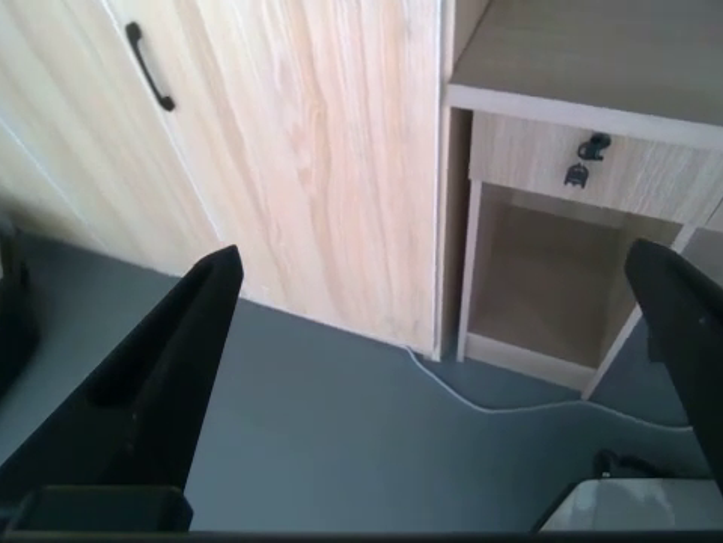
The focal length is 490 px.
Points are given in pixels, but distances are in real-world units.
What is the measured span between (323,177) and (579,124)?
0.35 m

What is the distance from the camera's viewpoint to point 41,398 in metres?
1.08

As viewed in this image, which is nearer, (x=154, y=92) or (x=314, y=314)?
(x=154, y=92)

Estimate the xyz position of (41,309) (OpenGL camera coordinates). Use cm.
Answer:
(-78.0, -9.4, -123.1)

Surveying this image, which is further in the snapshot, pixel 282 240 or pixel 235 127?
pixel 282 240

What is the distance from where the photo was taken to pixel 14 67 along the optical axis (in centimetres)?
80.1

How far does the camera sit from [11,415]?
3.473ft

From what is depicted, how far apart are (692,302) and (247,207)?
80.0cm

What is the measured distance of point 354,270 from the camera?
882 mm

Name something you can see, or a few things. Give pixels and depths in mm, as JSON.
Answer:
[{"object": "grey floor", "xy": [356, 408], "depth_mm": 1052}, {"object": "cabinet", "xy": [311, 166], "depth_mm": 718}]

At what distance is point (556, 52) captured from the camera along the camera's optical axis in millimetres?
585

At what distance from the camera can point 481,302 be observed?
3.454 ft

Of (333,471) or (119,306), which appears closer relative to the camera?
(333,471)

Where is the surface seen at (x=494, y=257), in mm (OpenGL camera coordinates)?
(307, 32, -1122)

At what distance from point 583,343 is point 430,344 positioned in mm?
313

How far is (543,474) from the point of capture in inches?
37.19

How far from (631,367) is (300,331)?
0.77 metres

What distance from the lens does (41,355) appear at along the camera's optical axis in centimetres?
114.9
